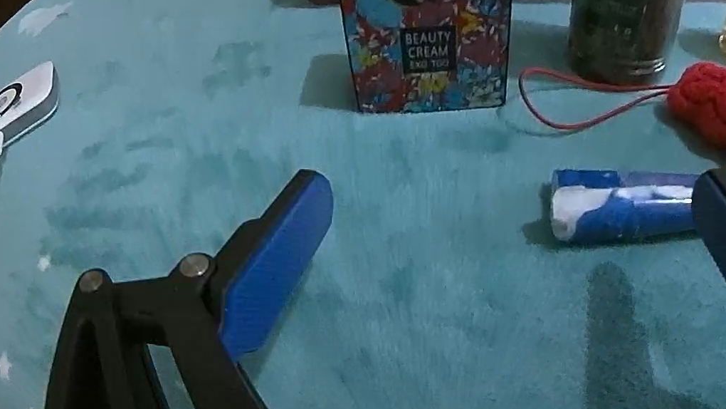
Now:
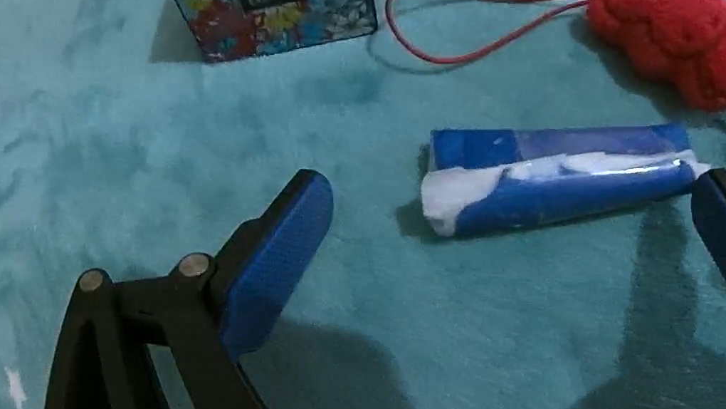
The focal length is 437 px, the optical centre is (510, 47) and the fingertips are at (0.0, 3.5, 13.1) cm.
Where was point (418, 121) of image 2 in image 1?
[541, 167]
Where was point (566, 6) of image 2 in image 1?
[651, 95]
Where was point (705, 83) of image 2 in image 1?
out of view
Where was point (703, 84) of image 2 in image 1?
out of view
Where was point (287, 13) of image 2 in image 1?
[438, 80]
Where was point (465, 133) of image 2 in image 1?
[581, 172]
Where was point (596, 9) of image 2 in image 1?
[674, 95]
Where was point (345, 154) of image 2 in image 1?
[482, 186]
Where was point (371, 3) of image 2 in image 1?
[504, 81]
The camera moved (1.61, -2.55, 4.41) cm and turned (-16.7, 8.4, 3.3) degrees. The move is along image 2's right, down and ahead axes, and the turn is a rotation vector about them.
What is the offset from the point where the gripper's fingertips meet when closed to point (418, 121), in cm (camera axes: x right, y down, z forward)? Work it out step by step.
Match in image 1: (541, 167)
Lens distortion: small
With the camera's turn undone = (541, 167) rotated by (16.7, -8.4, -3.3) degrees = (479, 37)
Disparity in y = 37 - 121 = -84 px
Pixels from centre = 37 - 47 = -10 px
Depth = (focal length · move down - pixels from centre · move ahead) / disparity = (437 · (-2.55) - (-10) · 4.41) / (-84) = (-1114.35 - (-44.1)) / (-84) = -1070.25 / (-84) = 12.7 cm
Right of the camera = (x - centre x) · depth / focal length = (418 - 510) · 12.7 / 437 = -2.7 cm
Down from the camera = (y - centre y) · depth / focal length = (121 - 47) · 12.7 / 437 = 2.2 cm
Offset = (right, down, depth) - fingertips = (-2.7, 2.2, 12.7) - (0.0, 3.5, 13.1) = (-2.7, -1.3, -0.4) cm
Would the fingertips close on that exact spot? maybe
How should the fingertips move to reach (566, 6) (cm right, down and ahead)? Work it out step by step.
Match in image 1: (651, 95)
Lens distortion: small
With the camera's turn undone = (651, 95) rotated by (16.7, -8.4, -3.3) degrees = (583, -39)
Disparity in y = -39 - 6 = -45 px
Pixels from centre = -39 - 47 = -86 px
Depth = (focal length · move down - pixels from centre · move ahead) / disparity = (437 · (-2.55) - (-86) · 4.41) / (-45) = (-1114.35 - (-379.26)) / (-45) = -735.09 / (-45) = 16.3 cm
Right of the camera = (x - centre x) · depth / focal length = (566 - 510) · 16.3 / 437 = 2.1 cm
Down from the camera = (y - centre y) · depth / focal length = (6 - 47) · 16.3 / 437 = -1.5 cm
Offset = (right, down, depth) - fingertips = (2.1, -1.5, 16.3) - (0.0, 3.5, 13.1) = (2.1, -5.0, 3.2) cm
Would the fingertips close on that exact spot? no
